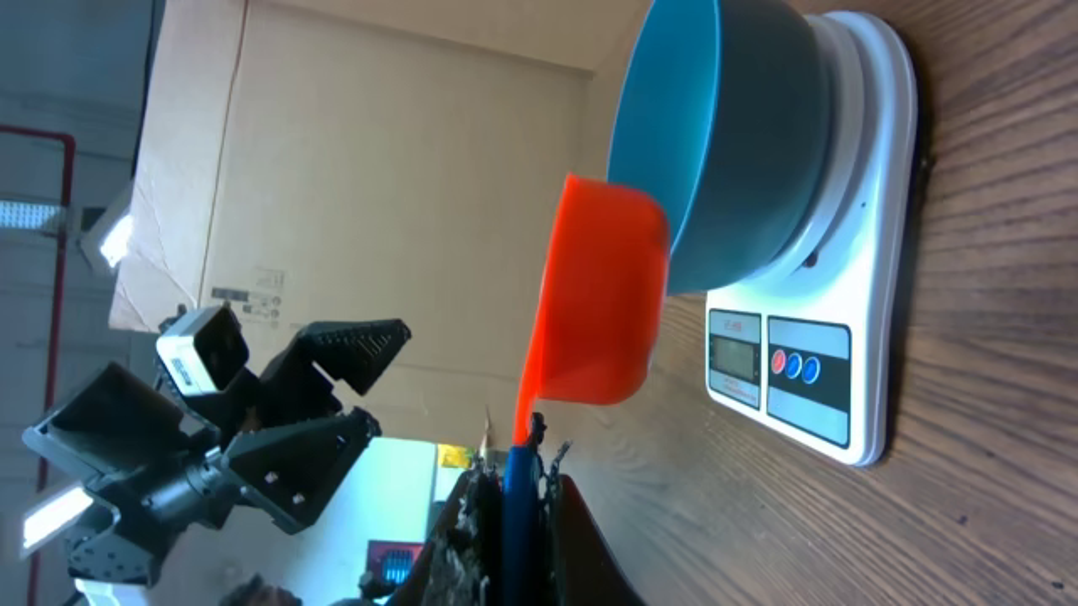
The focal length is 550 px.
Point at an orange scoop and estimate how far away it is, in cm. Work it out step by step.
Pixel: (603, 275)
Edges: (580, 401), (624, 187)
Span in pixels = sqrt((624 - 580)**2 + (401 - 187)**2) = 218 px
Actual span ~ 5.5 cm
Distance from the camera = focal length * actual span / span in pixels = 550 * 5.5 / 218 = 13.9 cm
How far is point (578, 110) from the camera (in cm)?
109.0
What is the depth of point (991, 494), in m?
0.191
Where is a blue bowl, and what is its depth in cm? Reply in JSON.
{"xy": [725, 108], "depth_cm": 20.6}
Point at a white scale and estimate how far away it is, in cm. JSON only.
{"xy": [799, 320], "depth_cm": 27.6}
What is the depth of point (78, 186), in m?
2.754
